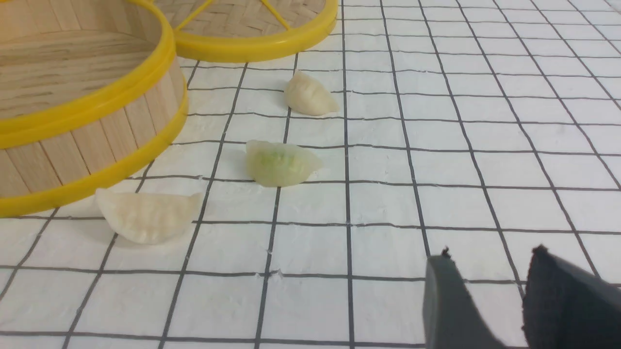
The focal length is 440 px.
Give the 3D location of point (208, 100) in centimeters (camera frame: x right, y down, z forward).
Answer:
(-9.8, -7.3, 39.0)

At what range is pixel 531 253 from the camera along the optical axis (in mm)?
269

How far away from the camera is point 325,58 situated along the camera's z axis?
44.6cm

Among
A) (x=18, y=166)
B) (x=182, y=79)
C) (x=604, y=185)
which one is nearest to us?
(x=18, y=166)

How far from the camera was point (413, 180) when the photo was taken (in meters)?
0.316

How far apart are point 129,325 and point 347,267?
122 mm

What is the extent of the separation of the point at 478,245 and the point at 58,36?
16.28 inches

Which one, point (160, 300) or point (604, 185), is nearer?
point (160, 300)

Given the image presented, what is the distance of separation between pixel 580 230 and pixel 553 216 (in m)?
0.017

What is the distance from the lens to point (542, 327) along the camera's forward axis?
101 mm

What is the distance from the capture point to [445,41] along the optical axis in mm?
476

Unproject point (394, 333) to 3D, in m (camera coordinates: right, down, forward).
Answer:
(0.039, 0.079, 0.230)

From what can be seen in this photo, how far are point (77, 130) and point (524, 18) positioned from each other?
1.602ft

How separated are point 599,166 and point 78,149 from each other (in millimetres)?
364

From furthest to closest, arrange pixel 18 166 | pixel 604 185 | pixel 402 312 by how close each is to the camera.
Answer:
pixel 604 185 → pixel 18 166 → pixel 402 312

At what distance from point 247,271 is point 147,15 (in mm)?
258

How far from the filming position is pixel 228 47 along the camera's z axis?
0.432 m

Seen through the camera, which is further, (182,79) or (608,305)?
(182,79)

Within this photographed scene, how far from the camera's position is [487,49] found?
0.463 meters

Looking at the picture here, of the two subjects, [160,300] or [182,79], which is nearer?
[160,300]

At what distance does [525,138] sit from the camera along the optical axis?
0.352 metres

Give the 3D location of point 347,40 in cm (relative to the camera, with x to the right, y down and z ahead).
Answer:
(3.0, -15.4, 47.6)

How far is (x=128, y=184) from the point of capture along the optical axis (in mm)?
311
